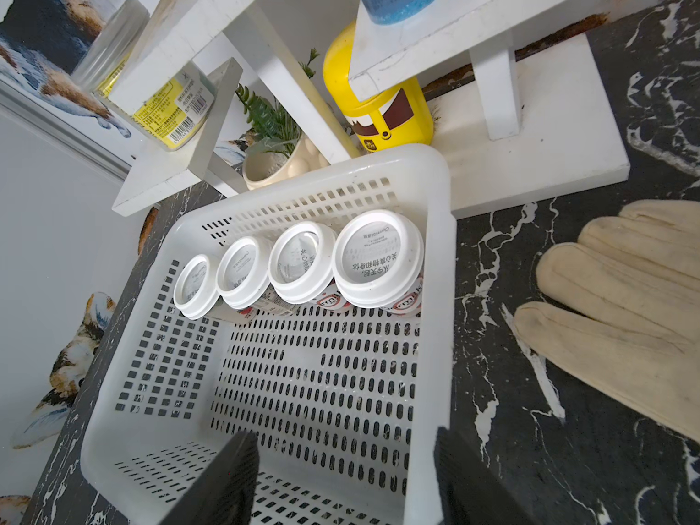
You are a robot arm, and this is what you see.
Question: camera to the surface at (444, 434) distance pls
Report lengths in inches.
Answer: Its depth is about 3.6 inches.

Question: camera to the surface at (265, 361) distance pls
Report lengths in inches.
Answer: Its depth is about 13.7 inches.

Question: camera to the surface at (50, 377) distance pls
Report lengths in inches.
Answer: Its depth is about 23.8 inches.

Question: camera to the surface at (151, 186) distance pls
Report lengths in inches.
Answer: Its depth is about 12.3 inches.

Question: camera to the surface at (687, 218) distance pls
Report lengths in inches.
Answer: Its depth is about 7.9 inches.

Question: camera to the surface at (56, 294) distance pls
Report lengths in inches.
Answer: Its depth is about 24.5 inches.

